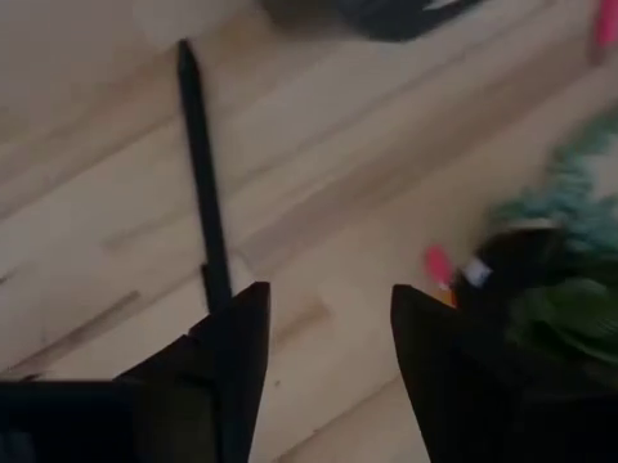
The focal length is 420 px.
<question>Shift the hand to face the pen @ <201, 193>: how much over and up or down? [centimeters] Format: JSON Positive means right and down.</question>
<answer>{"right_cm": -5.7, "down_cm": -0.7}</answer>
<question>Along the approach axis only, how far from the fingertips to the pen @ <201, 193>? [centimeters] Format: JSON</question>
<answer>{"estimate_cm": 9.5}</answer>
